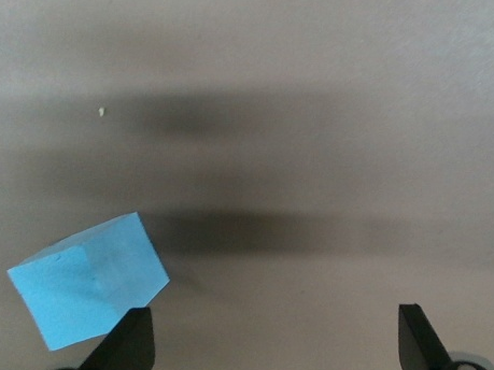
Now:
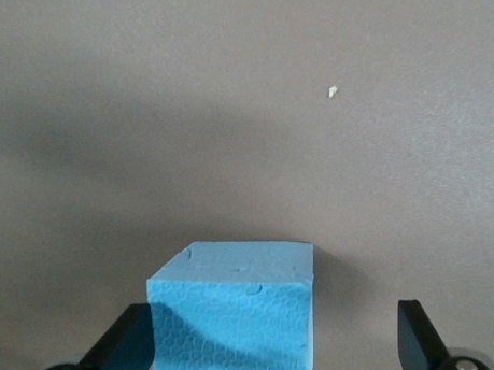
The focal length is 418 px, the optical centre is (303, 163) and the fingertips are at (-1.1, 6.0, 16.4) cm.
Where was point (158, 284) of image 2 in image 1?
[10, 269]
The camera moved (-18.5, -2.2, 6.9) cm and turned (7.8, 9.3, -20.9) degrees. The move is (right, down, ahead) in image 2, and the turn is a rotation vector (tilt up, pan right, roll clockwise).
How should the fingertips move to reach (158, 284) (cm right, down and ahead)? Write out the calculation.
Same point in image 1: (10, 269)
Lens distortion: small
With the camera's turn undone = (10, 269) rotated by (-7.8, -9.3, 20.9) degrees = (-150, 204)
Parallax in x = -150 - 158 = -308 px
Pixels from centre = -150 - 303 = -453 px
Depth = (focal length * move right - pixels from centre * move ahead) / parallax = (418 * (-18.5) - (-453) * 6.9) / (-308) = (-7733 - (-3125.7)) / (-308) = -4607.3 / (-308) = 15.0 cm
Right of the camera = (x - centre x) * depth / focal length = (158 - 303) * 15.0 / 418 = -5.2 cm
Down from the camera = (y - centre y) * depth / focal length = (284 - 163) * 15.0 / 418 = 4.3 cm
Offset = (right, down, depth) - fingertips = (-5.2, 4.3, 15.0) - (-1.1, 6.0, 16.4) = (-4.1, -1.7, -1.4) cm
Would closing now pinch that exact spot? no
